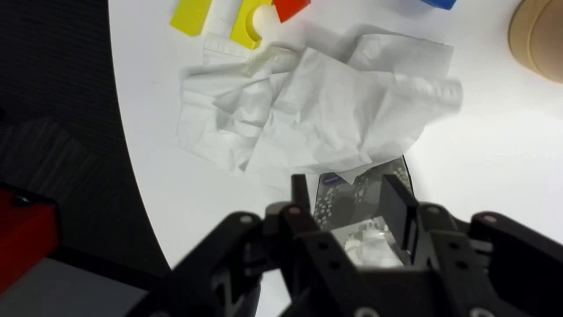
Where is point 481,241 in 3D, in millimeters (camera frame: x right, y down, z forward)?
(71, 29, 116)

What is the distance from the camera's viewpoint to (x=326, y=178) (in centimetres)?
42.4

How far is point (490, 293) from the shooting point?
7.6 cm

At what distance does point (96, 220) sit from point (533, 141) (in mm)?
1740

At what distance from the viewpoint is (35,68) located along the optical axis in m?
1.268

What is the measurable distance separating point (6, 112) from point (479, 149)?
5.704 feet

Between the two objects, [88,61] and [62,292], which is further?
[62,292]

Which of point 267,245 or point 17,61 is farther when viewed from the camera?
point 17,61

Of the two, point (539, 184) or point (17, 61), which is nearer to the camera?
point (539, 184)

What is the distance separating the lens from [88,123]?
1.347 meters

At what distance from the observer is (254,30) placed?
1.248 ft

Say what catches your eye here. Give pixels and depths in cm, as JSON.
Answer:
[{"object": "napkin", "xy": [334, 114], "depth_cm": 36.8}]

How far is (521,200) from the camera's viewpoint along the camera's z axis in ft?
1.392

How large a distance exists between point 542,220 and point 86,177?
1620mm

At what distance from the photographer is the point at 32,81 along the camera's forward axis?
1295 millimetres

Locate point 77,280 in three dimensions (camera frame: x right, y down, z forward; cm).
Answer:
(-102.5, 59.6, 159.9)

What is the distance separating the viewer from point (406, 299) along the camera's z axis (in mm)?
85

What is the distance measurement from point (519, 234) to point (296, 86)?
0.297 m
